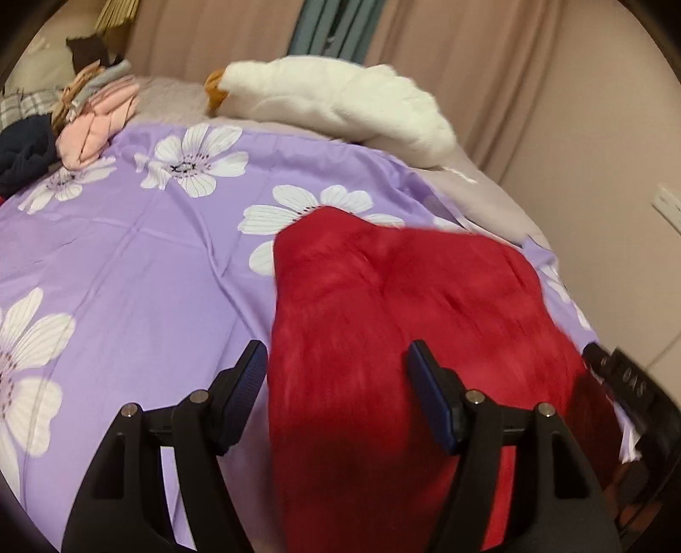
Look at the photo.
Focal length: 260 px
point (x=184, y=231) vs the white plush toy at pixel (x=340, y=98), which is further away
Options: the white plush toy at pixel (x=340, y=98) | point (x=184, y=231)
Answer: the white plush toy at pixel (x=340, y=98)
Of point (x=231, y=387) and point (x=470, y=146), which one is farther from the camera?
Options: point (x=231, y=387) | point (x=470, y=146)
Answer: point (x=470, y=146)
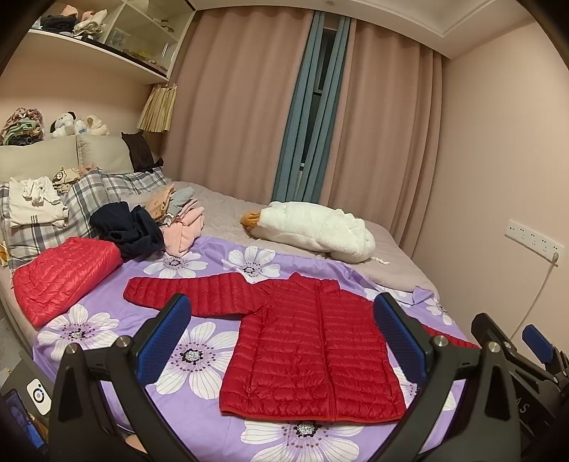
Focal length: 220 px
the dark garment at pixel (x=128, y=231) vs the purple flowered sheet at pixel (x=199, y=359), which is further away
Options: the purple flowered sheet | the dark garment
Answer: the dark garment
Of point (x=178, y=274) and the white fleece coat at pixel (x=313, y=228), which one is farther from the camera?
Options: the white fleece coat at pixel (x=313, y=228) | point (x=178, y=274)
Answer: the white fleece coat at pixel (x=313, y=228)
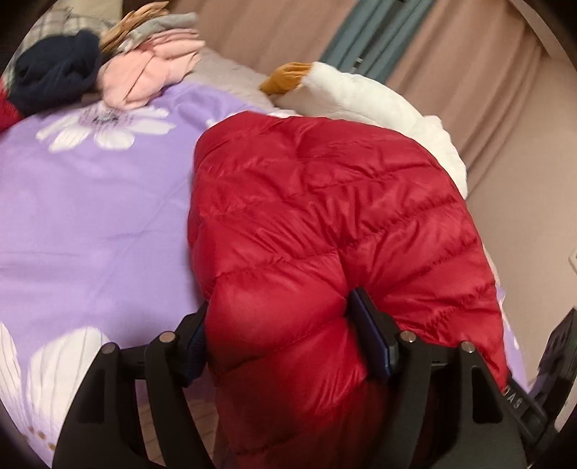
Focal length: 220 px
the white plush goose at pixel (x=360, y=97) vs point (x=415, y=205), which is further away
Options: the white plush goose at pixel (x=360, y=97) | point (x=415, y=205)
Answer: the white plush goose at pixel (x=360, y=97)
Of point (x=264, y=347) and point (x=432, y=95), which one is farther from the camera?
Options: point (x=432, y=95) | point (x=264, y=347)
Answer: point (x=432, y=95)
